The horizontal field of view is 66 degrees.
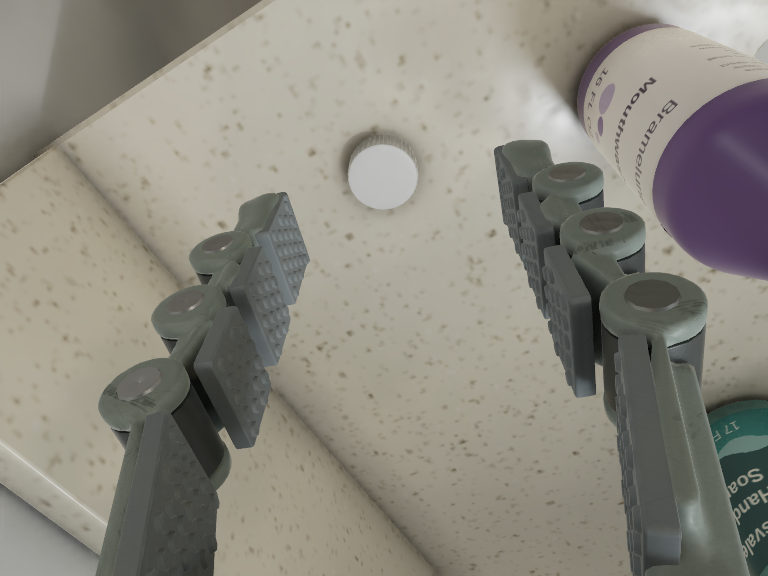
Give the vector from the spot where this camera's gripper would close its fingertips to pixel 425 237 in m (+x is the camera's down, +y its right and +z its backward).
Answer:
(-0.018, 0.022, -0.210)

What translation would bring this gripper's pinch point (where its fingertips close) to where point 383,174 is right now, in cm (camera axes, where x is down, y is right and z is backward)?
(-4.8, -0.3, -17.1)

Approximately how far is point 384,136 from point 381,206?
38 mm

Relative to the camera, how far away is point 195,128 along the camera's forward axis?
325mm

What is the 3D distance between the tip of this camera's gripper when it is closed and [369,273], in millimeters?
224

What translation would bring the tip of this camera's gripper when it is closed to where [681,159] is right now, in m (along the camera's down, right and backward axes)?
(-0.030, 0.096, -0.050)

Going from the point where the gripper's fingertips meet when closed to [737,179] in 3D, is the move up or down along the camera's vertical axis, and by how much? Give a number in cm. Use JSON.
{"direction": "up", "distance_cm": 2.0}

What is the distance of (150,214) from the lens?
35.4 cm

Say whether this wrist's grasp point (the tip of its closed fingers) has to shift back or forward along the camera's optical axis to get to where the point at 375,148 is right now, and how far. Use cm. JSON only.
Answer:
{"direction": "forward", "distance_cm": 16.4}

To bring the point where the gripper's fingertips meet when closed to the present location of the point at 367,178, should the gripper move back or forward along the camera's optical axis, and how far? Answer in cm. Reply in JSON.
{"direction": "forward", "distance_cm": 17.3}

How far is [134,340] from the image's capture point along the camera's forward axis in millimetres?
320

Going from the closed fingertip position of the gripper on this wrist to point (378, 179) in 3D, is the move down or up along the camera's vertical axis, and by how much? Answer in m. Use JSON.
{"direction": "up", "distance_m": 0.046}

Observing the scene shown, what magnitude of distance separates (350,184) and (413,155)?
3.8cm

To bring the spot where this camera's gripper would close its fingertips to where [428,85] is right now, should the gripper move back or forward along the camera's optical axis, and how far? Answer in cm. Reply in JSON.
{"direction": "forward", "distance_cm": 16.1}

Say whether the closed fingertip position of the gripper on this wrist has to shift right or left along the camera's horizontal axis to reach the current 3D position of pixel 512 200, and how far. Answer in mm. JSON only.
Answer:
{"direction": "right", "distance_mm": 27}

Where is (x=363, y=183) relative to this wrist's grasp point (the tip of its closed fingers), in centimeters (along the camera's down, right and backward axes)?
(-4.4, -1.4, -17.4)

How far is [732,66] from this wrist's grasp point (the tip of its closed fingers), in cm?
15.2

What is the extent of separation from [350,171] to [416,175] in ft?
0.117

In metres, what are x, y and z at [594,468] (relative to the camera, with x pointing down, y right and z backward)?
(0.141, 0.165, -0.466)

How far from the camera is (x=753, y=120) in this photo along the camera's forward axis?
18.3 cm
